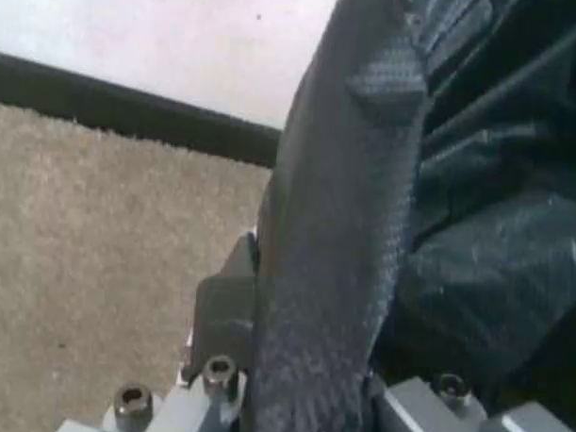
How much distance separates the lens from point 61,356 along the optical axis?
41.6 cm

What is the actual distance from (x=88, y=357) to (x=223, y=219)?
201mm

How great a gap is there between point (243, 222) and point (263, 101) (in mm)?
112

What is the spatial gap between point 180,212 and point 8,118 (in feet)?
0.67

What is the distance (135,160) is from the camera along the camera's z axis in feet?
1.73

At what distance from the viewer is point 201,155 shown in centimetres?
57.4

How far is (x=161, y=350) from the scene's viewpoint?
1.525 ft

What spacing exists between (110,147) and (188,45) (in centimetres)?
13.3

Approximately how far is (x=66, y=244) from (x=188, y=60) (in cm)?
19.5

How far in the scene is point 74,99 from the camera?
1.609ft

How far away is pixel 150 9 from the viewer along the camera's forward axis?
44.0cm

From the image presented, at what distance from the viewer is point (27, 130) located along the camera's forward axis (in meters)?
0.48

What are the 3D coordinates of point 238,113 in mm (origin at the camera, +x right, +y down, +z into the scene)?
(-61, -91, 551)

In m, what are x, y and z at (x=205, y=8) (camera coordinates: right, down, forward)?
(-0.082, -0.152, 0.446)

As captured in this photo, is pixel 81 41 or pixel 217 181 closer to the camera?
pixel 81 41

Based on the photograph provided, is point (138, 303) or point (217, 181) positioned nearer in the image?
point (138, 303)

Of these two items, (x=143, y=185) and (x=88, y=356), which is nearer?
(x=88, y=356)

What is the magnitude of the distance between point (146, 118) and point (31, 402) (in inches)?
10.28

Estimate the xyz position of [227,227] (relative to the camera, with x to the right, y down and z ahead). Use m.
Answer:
(-0.074, 0.011, 0.556)

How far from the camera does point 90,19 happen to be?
0.44 m

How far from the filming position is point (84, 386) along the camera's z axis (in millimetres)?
416
